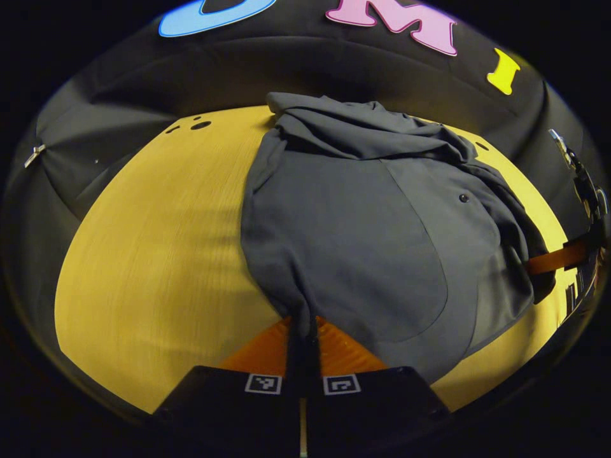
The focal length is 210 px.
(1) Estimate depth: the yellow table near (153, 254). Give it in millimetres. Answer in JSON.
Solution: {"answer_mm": 170}
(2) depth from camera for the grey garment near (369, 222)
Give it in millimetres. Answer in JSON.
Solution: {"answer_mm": 199}
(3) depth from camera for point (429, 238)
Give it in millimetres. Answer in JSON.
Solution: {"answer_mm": 185}
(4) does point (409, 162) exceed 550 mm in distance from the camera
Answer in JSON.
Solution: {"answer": false}
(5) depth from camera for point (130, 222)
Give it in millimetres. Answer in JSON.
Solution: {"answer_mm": 198}
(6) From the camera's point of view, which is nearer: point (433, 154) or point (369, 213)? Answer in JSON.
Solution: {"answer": "point (369, 213)"}
